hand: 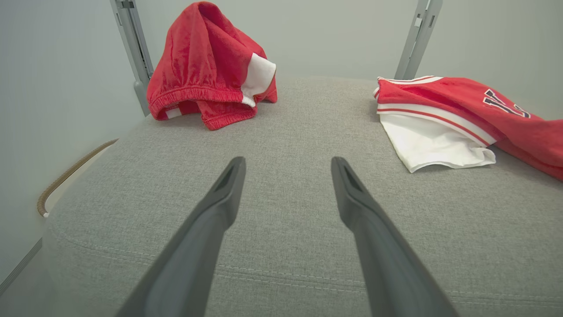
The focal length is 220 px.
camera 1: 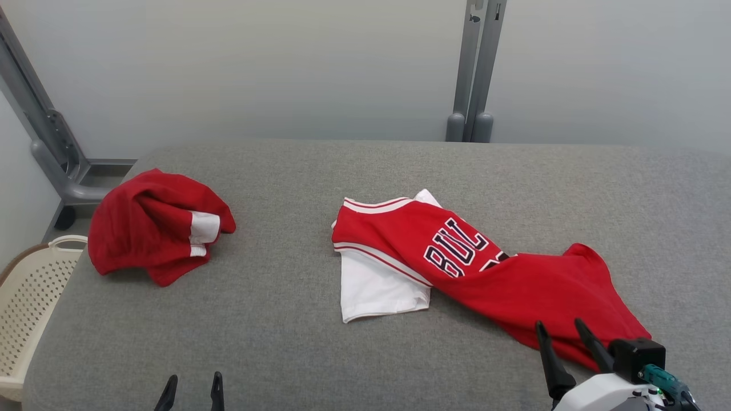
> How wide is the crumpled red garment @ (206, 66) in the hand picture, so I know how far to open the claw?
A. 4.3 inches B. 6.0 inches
B
